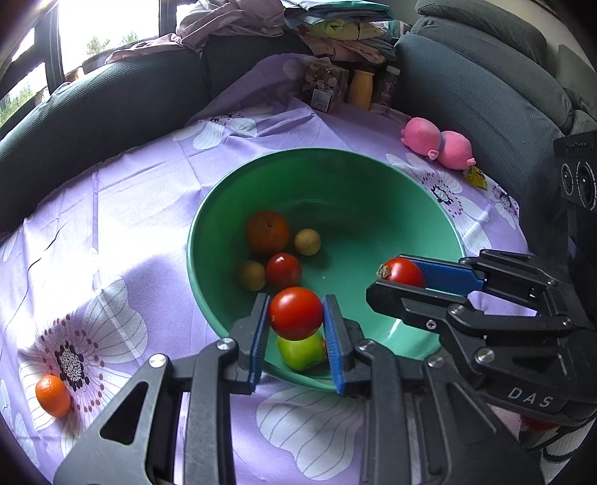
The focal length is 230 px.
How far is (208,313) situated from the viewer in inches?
4.25

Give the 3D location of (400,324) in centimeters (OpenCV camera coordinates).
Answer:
(8.7, 6.9, 17.6)

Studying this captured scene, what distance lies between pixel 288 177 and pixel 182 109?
0.38 meters

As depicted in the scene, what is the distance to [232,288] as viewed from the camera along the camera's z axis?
181 mm

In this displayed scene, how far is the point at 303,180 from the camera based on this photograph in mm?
226

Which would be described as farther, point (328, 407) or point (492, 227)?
point (492, 227)

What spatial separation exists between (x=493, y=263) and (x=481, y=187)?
48.9cm

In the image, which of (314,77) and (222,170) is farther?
(314,77)

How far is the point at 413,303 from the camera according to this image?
9.3 cm

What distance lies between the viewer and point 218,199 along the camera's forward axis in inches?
6.73

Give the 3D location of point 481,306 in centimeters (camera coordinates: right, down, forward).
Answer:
(21.9, 7.5, 20.3)

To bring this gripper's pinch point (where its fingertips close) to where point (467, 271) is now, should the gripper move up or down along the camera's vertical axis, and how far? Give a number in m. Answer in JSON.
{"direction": "up", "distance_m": 0.019}

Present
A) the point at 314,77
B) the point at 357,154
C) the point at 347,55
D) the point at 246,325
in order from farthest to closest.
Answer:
the point at 347,55, the point at 314,77, the point at 357,154, the point at 246,325

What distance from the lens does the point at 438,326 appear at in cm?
8.0

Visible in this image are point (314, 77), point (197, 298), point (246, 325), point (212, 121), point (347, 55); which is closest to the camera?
point (246, 325)

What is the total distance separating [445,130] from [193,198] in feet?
2.09

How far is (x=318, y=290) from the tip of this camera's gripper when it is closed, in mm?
76

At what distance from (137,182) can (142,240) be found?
0.429 feet

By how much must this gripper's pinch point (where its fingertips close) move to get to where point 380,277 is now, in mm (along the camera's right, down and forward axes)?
(44, -17, -13)

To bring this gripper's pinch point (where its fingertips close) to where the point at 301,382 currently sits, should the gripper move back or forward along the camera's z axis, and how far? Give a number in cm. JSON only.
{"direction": "back", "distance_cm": 3.9}

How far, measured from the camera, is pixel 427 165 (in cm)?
41.1

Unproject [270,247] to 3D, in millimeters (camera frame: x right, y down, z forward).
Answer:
(-26, 3, 204)

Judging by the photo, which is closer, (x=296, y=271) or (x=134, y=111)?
(x=296, y=271)

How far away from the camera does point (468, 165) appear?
38.5 cm

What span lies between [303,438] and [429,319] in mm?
107

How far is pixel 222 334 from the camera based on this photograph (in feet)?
0.34

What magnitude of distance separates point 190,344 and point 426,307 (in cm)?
16.1
